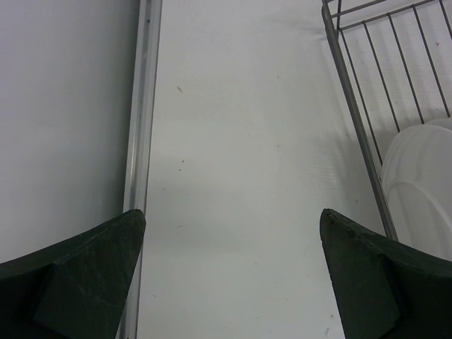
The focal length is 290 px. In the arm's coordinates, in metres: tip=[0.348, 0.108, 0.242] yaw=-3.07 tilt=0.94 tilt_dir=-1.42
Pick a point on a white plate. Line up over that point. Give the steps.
White plate: at (430, 163)
Spot straight below the gripper: (258, 205)
Error right in the picture ≈ 0.150 m
Error up in the picture ≈ 0.035 m
Picture right, in the arm's axes = (cos(yaw), sin(yaw)) = (cos(-3.07), sin(-3.07)) = (-0.997, -0.072)
Picture up, in the arm's axes = (-sin(yaw), cos(yaw)) = (0.072, -0.997)
Move = error right × picture right + error up × picture up = 0.150 × (-0.997, -0.072) + 0.035 × (0.072, -0.997) = (-0.147, -0.046) m
New position = tip + move = (0.348, 0.108) + (-0.147, -0.046) = (0.201, 0.062) m
Distance to move = √((-0.147)² + (-0.046)²) = 0.154 m
Lined up already (within 0.02 m)? 0.154 ≥ 0.02, so no
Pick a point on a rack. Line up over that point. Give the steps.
Rack: at (429, 81)
Spot straight below the gripper: (258, 205)
Error right in the picture ≈ 0.216 m
Error up in the picture ≈ 0.152 m
Picture right, in the arm's axes = (cos(yaw), sin(yaw)) = (cos(-3.07), sin(-3.07)) = (-0.997, -0.072)
Picture up, in the arm's axes = (-sin(yaw), cos(yaw)) = (0.072, -0.997)
Move = error right × picture right + error up × picture up = 0.216 × (-0.997, -0.072) + 0.152 × (0.072, -0.997) = (-0.204, -0.167) m
New position = tip + move = (0.348, 0.108) + (-0.204, -0.167) = (0.144, -0.059) m
Distance to move = √((-0.204)² + (-0.167)²) = 0.264 m
Lined up already (within 0.02 m)? 0.264 ≥ 0.02, so no
